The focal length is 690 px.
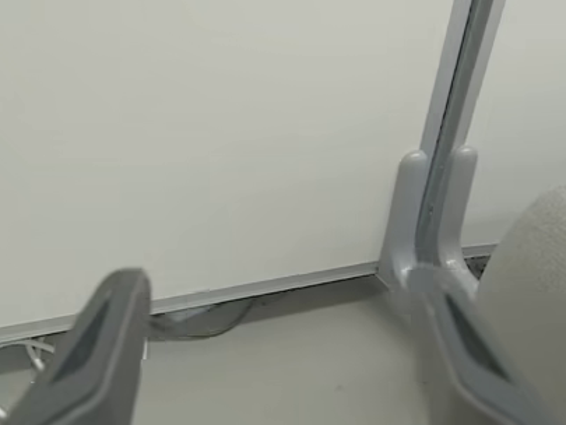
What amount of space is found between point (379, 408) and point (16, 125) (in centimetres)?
49.9

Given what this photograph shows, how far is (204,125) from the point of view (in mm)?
718

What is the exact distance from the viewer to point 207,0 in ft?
2.152

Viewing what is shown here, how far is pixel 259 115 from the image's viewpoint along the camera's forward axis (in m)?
0.741

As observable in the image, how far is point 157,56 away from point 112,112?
0.070 meters

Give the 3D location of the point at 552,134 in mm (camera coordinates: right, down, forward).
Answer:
(375, -108, 946)

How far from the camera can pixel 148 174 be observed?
72.0 centimetres

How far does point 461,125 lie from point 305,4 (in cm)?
27.8

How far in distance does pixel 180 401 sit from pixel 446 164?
450 mm

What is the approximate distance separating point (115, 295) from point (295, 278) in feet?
2.587

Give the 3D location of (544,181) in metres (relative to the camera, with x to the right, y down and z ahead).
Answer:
(0.379, -0.046, 0.983)

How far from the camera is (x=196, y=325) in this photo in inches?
34.77

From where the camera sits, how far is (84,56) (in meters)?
0.634

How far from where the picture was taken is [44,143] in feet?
2.157

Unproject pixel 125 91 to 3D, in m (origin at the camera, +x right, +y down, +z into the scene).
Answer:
(-0.151, -0.116, 0.667)

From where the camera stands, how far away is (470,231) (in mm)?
979

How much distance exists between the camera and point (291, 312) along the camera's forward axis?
0.943m

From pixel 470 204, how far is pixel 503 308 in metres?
0.355
